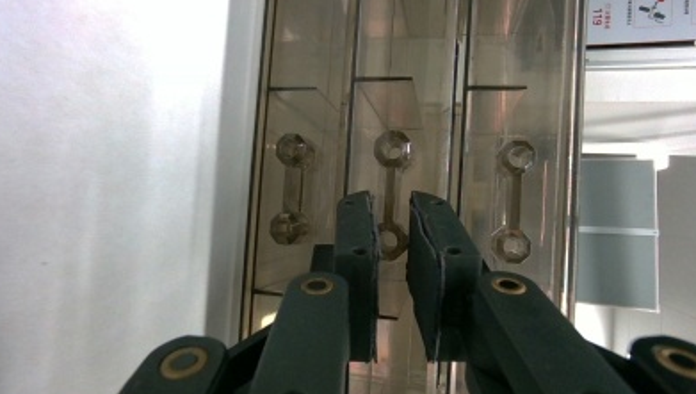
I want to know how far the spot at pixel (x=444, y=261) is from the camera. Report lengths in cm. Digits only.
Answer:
7.7
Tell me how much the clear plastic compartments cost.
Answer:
Can't tell from the photo
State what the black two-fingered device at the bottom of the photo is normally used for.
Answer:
Gripping and holding objects
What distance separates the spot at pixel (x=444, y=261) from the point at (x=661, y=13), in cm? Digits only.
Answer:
128.9
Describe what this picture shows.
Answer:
A black two-fingered gripper is in front of a row of three clear plastic compartments with dumbbell-shaped handles, beside a plain white surface.
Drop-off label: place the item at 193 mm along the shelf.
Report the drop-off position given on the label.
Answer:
The label gives the drop-off position as 193 mm.
